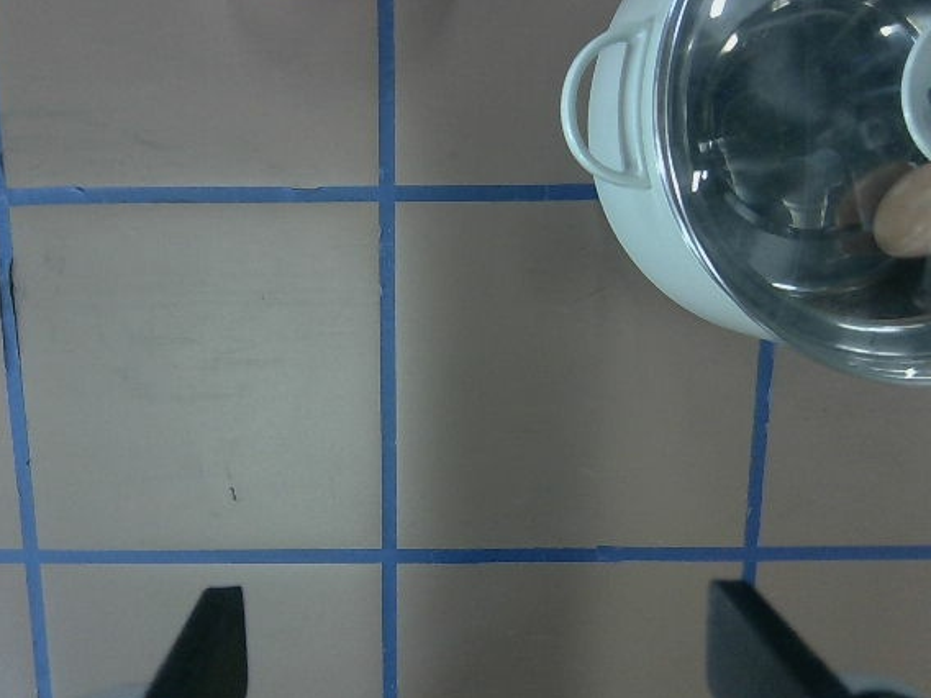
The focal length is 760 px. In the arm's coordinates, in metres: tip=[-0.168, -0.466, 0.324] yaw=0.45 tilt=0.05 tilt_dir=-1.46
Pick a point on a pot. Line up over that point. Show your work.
Pot: at (761, 95)
Spot straight below the gripper: (439, 341)
Gap right in the image ~ 0.176 m
Gap up in the image ~ 0.143 m
Image right, in the arm's axes = (cos(yaw), sin(yaw)) = (cos(0.45), sin(0.45)) = (0.900, 0.435)
Image up, in the arm's axes = (-sin(yaw), cos(yaw)) = (-0.435, 0.900)
Move = gap right * image right + gap up * image up = 0.176 * (0.900, 0.435) + 0.143 * (-0.435, 0.900) = (0.096, 0.205) m
New position = tip + move = (-0.168, -0.466) + (0.096, 0.205) = (-0.072, -0.261) m
Length of the move = sqrt(0.096**2 + 0.205**2) = 0.226 m
Lined up before the move (within 0.02 m)? 0.226 >= 0.02, so no
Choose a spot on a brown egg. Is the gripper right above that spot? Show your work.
Brown egg: at (903, 212)
Spot straight below the gripper: (439, 341)
Gap right in the image ~ 0.241 m
Gap up in the image ~ 0.079 m
Image right, in the arm's axes = (cos(yaw), sin(yaw)) = (cos(0.45), sin(0.45)) = (0.900, 0.435)
Image up, in the arm's axes = (-sin(yaw), cos(yaw)) = (-0.435, 0.900)
Move = gap right * image right + gap up * image up = 0.241 * (0.900, 0.435) + 0.079 * (-0.435, 0.900) = (0.183, 0.176) m
New position = tip + move = (-0.168, -0.466) + (0.183, 0.176) = (0.015, -0.290) m
Length of the move = sqrt(0.183**2 + 0.176**2) = 0.254 m
Lined up (within 0.02 m)? 0.254 >= 0.02, so no
